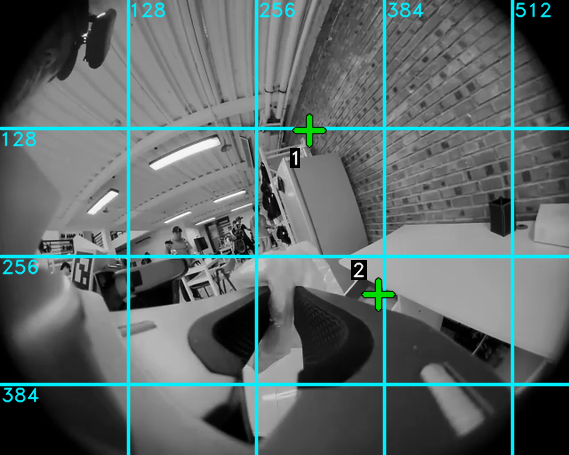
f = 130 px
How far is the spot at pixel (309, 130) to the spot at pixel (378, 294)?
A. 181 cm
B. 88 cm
A
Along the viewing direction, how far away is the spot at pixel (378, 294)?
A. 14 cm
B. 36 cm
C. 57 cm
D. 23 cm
C
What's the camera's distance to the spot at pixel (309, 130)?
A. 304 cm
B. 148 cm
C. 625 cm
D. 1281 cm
B
